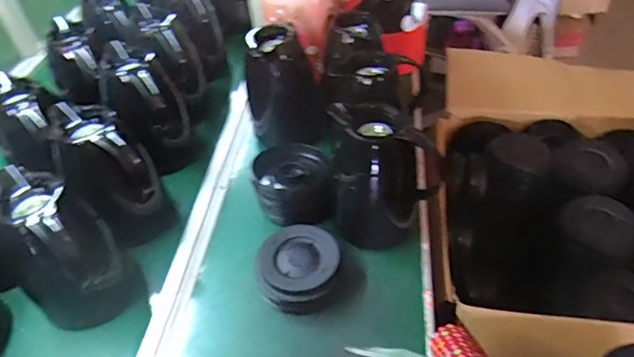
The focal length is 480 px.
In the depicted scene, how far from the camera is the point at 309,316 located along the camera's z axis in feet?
2.100

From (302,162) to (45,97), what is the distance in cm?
40.7

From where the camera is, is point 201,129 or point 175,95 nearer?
point 175,95

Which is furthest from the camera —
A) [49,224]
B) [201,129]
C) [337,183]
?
[201,129]

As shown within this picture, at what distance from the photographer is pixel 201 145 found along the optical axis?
89.3cm

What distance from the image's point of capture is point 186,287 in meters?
0.688

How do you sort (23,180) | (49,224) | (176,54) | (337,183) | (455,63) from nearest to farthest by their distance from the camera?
(49,224), (23,180), (337,183), (176,54), (455,63)

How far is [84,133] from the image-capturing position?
66.8 centimetres

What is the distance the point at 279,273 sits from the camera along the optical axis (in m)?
0.647

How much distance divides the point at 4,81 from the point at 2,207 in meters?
0.290

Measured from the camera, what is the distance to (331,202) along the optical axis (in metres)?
0.716

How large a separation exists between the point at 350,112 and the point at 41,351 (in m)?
0.527

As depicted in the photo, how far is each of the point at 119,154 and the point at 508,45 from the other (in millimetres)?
1152

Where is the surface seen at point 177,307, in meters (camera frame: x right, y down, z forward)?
(-0.192, 0.178, 0.667)

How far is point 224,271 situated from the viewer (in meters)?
0.721

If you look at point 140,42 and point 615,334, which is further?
point 140,42

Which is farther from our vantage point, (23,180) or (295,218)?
(295,218)

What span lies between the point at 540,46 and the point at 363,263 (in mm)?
1367

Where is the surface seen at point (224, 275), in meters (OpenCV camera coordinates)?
(-0.137, 0.144, 0.714)

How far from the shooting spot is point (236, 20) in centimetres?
120.2

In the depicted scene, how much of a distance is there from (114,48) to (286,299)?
1.649 feet

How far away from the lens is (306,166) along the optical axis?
778mm

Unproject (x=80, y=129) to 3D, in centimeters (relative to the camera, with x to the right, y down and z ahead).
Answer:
(-32.7, -6.7, 67.0)
